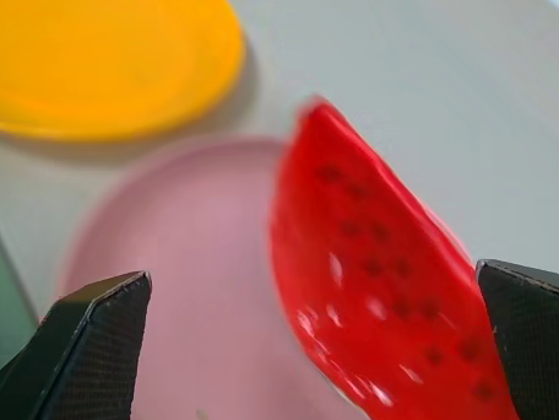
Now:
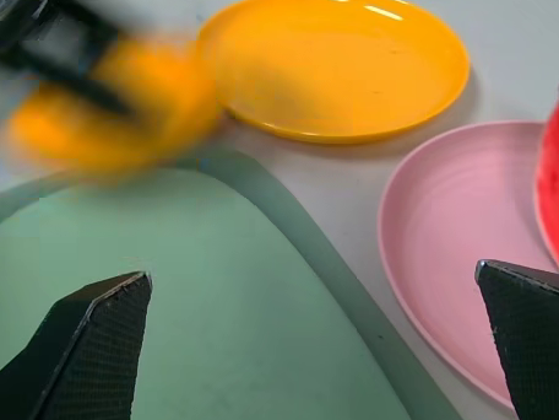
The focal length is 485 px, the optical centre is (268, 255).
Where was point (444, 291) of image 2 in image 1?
[147, 353]
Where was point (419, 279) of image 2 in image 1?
hidden
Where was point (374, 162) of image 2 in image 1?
[103, 170]
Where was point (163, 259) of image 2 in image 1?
out of view
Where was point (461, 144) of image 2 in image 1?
[209, 159]
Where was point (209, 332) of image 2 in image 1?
out of view
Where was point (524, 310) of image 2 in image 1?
on the gripper
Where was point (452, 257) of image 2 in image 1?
[168, 306]
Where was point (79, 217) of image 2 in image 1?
out of view
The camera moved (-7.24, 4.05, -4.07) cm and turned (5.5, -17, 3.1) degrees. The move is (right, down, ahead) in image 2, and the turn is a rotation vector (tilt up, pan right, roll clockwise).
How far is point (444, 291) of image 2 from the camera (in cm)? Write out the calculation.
Match in image 1: (147, 353)
Lens distortion: small
Without the rotation = (147, 353) rotated by (-5.5, 17, -3.1) degrees = (299, 402)
Disparity in x = 299 − 444 = -145 px
Pixels from centre = 299 − 268 = 31 px
Depth = (focal length × move right − pixels from centre × move ahead) ÷ disparity = (485 × (-7.24) − 31 × (-4.07)) ÷ (-145) = (-3511.4 − (-126.17)) ÷ (-145) = -3385.23 ÷ (-145) = 23.3 cm
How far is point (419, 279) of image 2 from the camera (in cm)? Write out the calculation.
Match in image 1: hidden, so can't triangulate
Depth ≈ 23.5 cm
